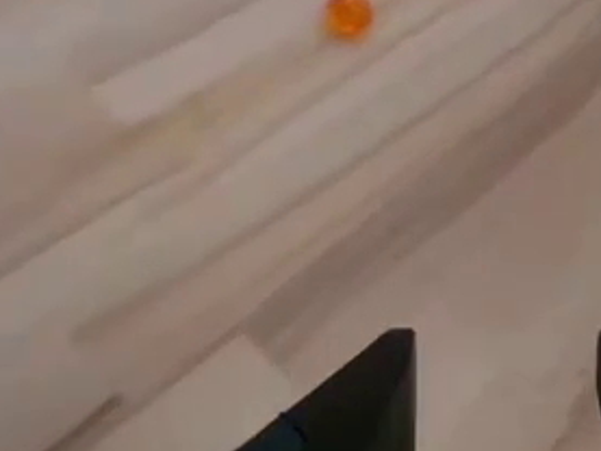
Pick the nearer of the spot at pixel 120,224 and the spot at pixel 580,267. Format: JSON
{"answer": "spot at pixel 120,224"}

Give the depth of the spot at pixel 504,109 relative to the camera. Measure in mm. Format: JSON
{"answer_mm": 373}

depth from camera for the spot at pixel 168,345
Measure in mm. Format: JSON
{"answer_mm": 293}

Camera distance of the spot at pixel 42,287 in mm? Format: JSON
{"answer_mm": 290}

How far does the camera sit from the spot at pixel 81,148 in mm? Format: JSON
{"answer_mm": 311}

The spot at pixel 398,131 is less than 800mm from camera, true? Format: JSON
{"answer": true}

